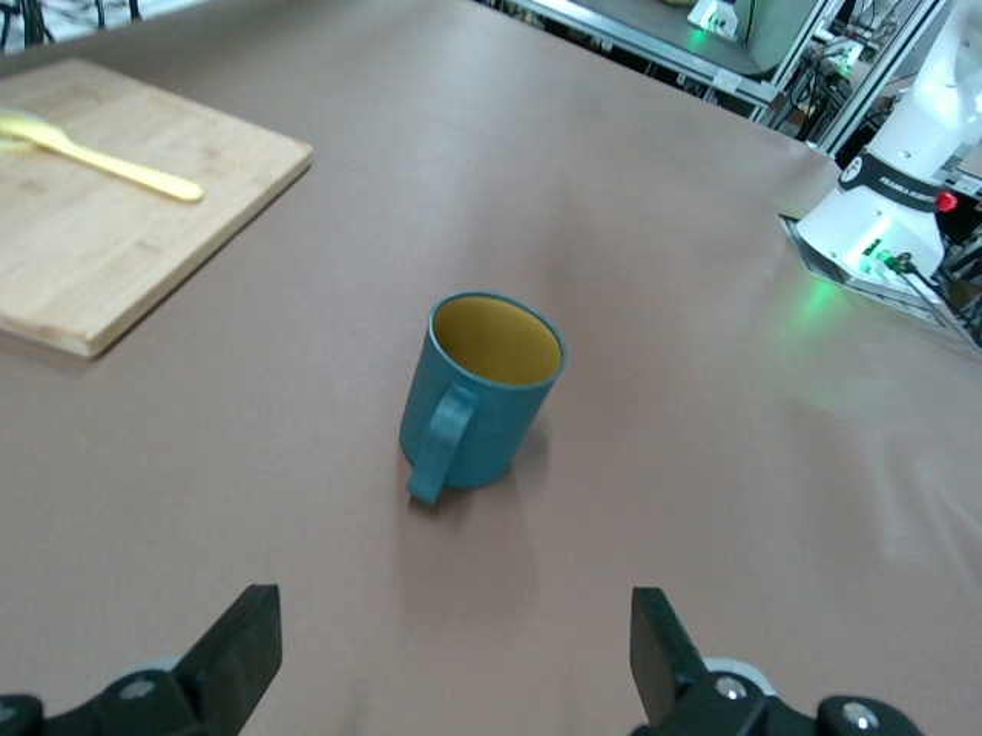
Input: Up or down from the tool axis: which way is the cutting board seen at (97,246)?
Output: up
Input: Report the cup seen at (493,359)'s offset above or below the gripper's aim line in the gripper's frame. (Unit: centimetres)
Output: up by 5
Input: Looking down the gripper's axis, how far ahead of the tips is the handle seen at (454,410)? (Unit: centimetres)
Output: 14
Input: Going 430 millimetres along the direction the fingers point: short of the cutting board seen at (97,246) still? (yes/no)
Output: no
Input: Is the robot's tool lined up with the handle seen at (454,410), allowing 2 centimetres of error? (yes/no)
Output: no
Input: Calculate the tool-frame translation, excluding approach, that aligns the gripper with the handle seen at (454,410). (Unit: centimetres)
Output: left by 1, up by 3
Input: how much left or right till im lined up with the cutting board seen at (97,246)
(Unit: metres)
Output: left by 0.26
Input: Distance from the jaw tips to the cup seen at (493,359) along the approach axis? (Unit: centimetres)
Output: 22
